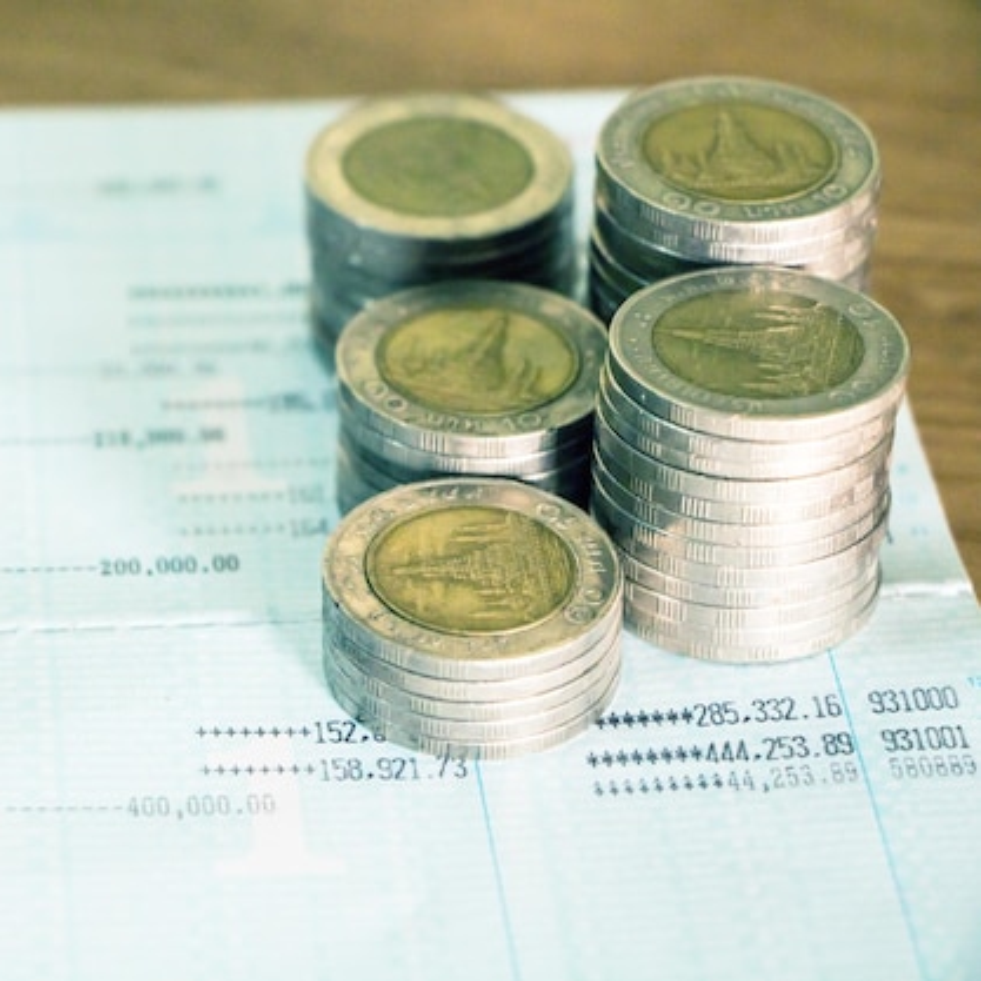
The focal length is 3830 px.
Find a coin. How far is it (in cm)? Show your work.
Location: (730, 187)
Endpoints: (594, 198), (878, 172)
Size in the image = sqrt((878 - 594)^2 + (198 - 172)^2) = 285 px
True size: about 2.6 cm
Depth = focal length * true size / size in the image = 3830 * 2.6 / 285 = 34.9 cm
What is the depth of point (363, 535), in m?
0.332
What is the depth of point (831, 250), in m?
0.344
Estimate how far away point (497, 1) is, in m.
0.420
